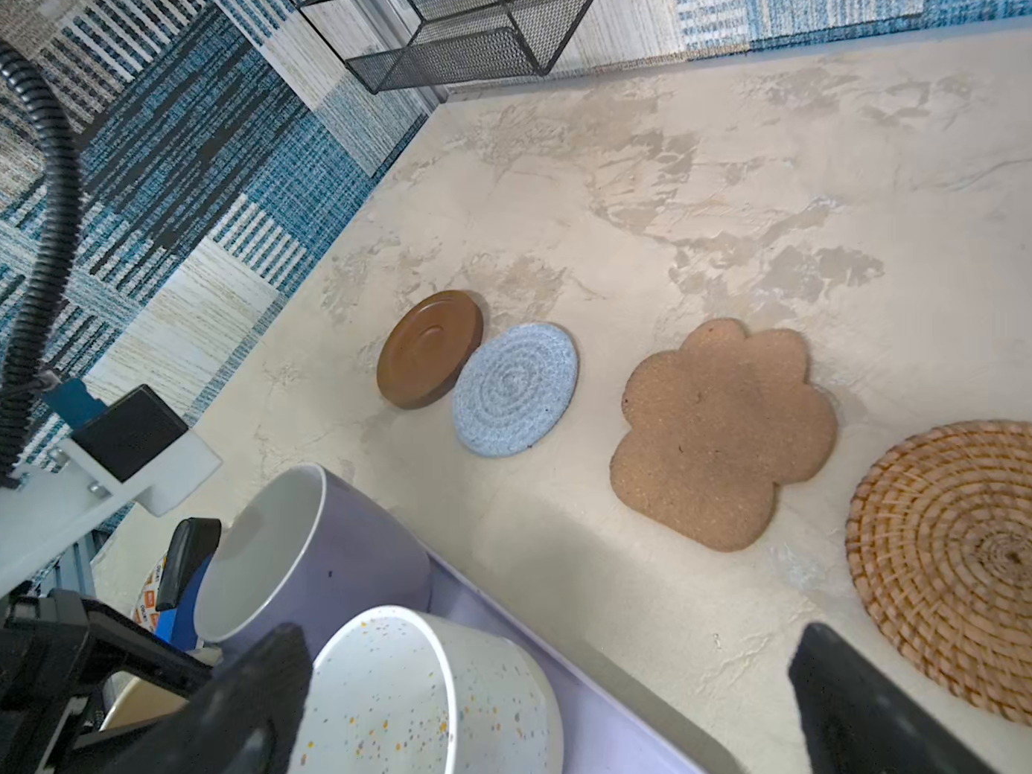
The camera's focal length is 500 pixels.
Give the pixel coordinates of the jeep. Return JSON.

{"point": null}

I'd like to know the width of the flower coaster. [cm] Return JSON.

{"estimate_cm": 11.6}

